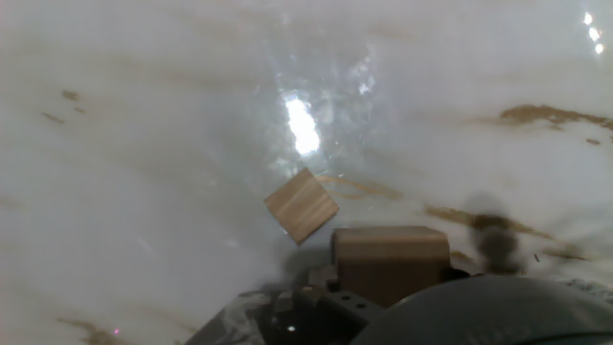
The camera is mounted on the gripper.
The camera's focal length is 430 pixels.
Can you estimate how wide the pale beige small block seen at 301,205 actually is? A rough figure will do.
3 cm

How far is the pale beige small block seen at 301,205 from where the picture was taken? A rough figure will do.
23 cm

